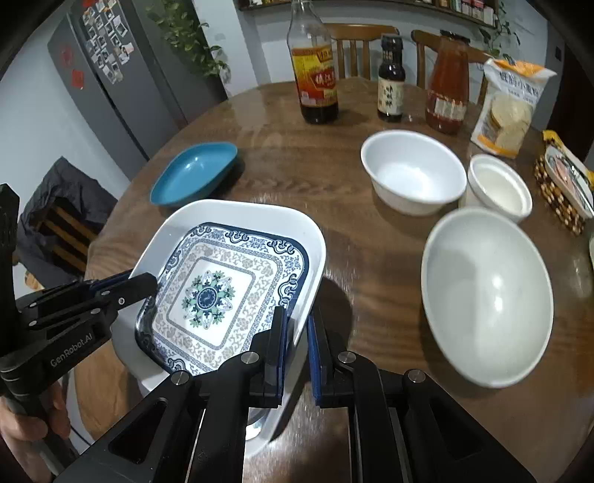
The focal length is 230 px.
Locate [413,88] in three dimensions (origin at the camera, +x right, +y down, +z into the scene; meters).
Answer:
(0.286, -0.401, 0.392)

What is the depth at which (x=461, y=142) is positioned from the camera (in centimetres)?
27.4

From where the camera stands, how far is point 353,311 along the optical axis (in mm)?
186

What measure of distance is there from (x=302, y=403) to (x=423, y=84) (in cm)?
126.1

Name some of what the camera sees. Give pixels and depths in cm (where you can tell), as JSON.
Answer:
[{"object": "grey fridge", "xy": [111, 81]}, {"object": "small white cup-bowl", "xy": [497, 185]}, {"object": "cracker bag", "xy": [508, 108]}, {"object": "large white bowl", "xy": [486, 297], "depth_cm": 15.9}, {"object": "tall sauce bottle", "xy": [315, 74], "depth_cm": 25.2}, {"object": "blue plate", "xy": [193, 175], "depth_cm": 31.7}]

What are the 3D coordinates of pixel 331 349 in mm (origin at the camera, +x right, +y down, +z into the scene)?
(15, 38, 85)

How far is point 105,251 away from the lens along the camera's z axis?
0.938 feet

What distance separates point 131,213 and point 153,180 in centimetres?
7.6

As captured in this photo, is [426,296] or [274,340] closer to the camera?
[274,340]

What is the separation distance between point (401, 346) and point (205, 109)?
4.700 feet

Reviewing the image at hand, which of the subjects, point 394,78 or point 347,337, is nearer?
point 347,337

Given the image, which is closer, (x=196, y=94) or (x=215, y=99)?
(x=196, y=94)

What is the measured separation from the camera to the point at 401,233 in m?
0.214

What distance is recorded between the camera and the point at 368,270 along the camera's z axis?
20.2cm

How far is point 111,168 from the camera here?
4.150 feet

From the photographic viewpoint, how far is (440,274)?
161mm

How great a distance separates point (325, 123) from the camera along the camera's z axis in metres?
0.333

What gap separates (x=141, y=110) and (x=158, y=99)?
16.1 centimetres
